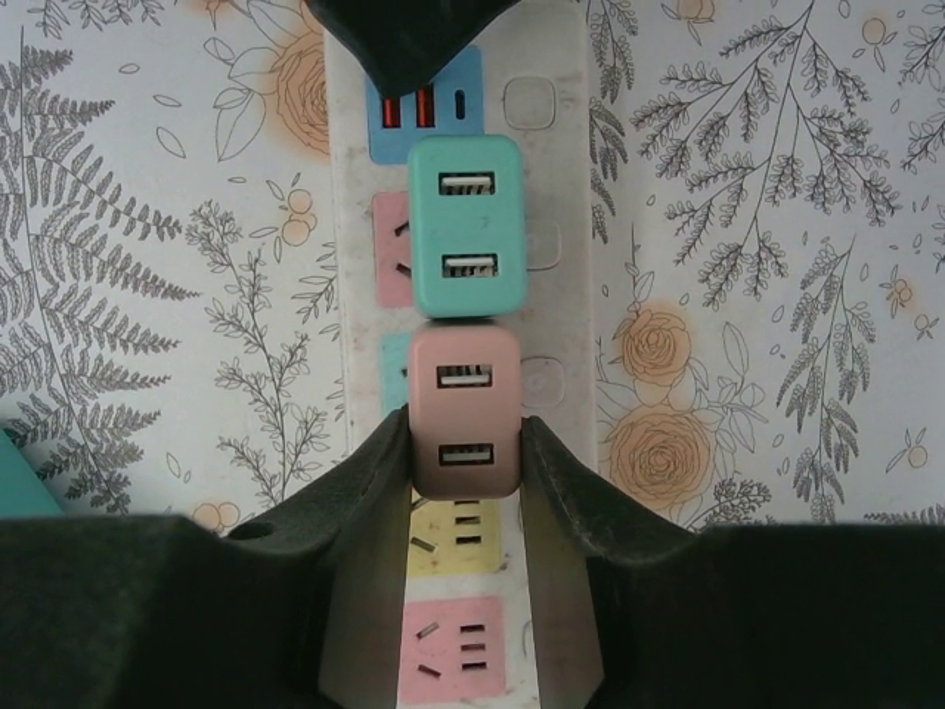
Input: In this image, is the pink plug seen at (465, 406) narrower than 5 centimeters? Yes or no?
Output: yes
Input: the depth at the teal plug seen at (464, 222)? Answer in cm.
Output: approximately 12.9 centimeters
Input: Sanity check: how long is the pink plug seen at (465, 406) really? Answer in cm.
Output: approximately 4.0 centimeters
